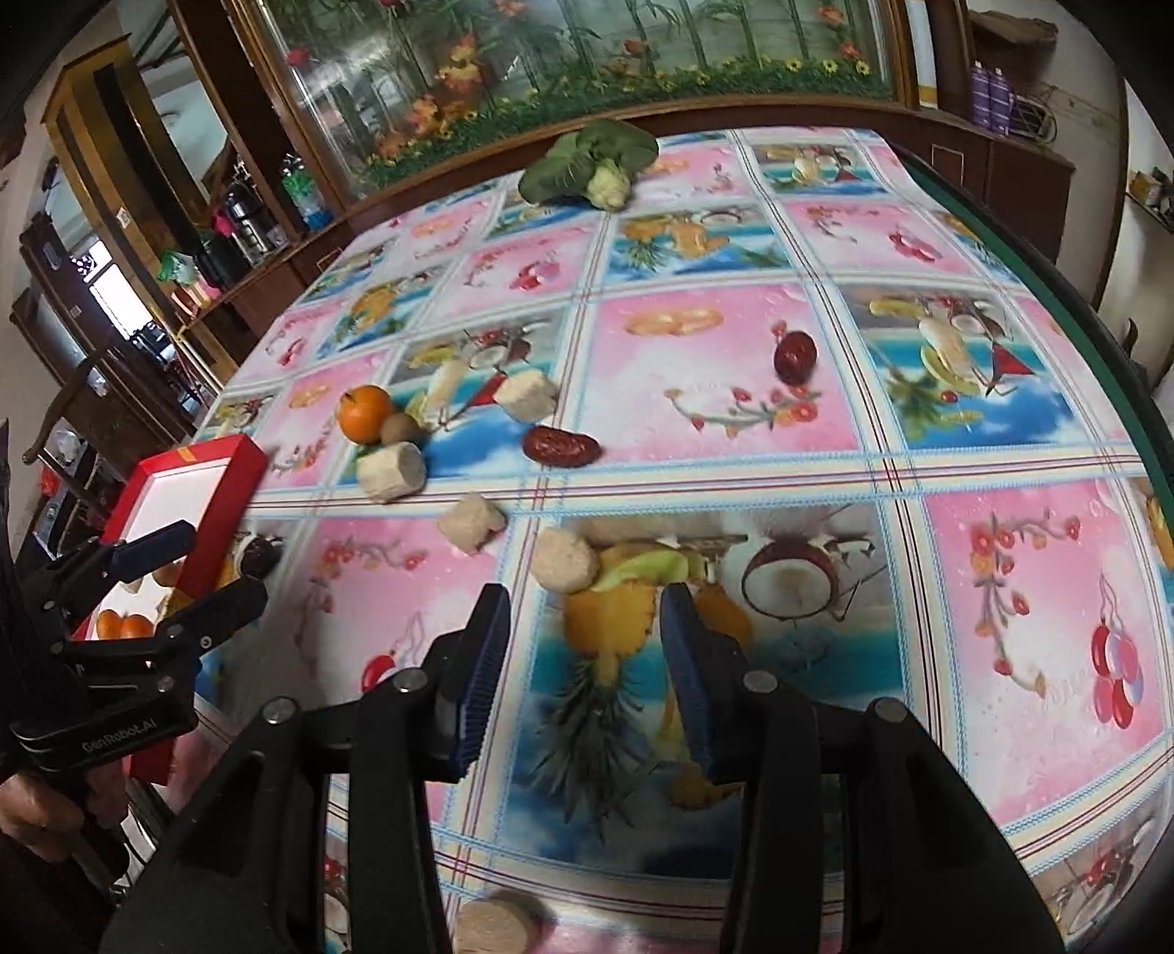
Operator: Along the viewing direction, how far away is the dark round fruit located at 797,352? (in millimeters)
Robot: 176 mm
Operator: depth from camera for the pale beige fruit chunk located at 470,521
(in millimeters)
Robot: 171 mm
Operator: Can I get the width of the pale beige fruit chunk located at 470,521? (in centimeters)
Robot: 2.3 cm
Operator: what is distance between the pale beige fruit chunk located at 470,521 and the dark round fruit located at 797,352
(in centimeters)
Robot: 15.5 cm
